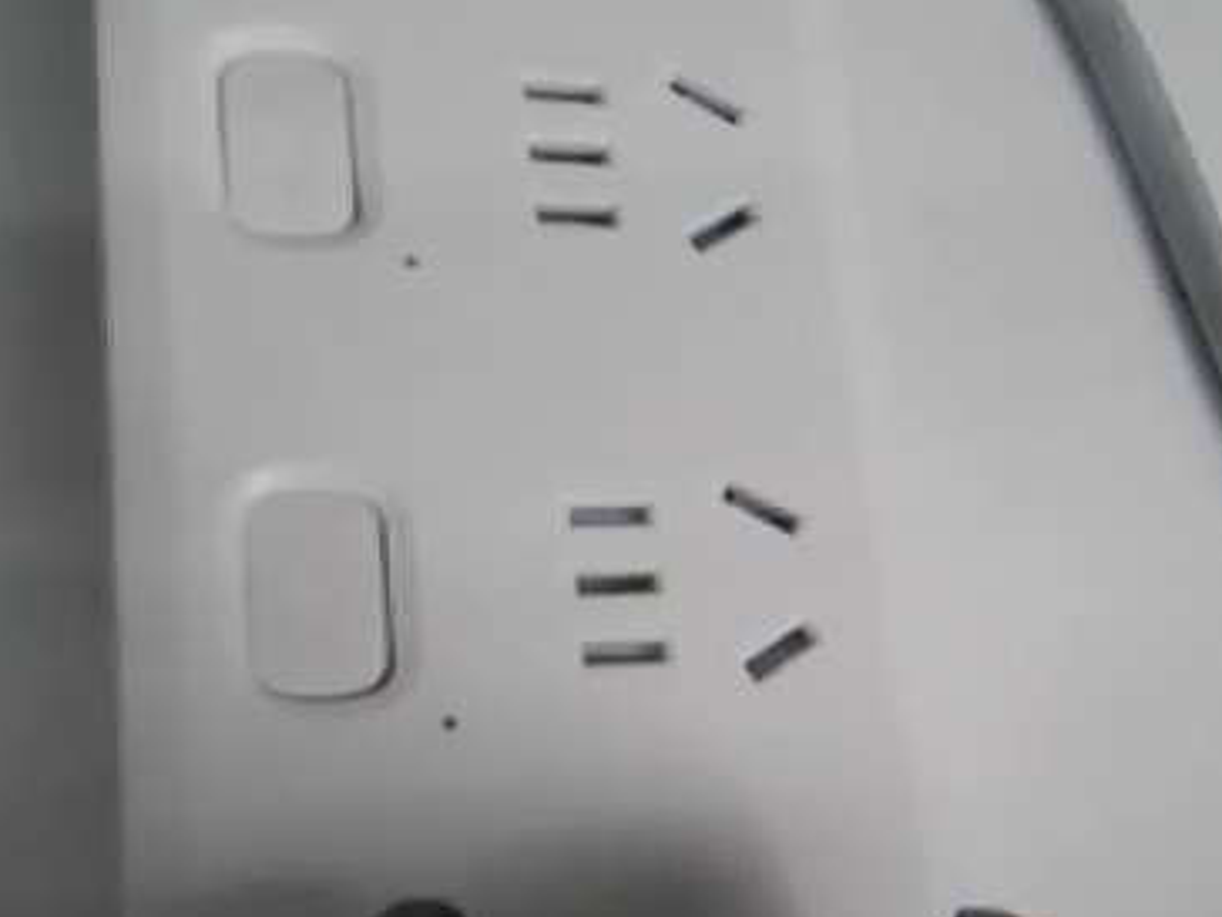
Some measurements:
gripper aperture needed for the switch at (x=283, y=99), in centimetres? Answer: 1.1
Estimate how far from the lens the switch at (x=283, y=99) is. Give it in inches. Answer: 5.5
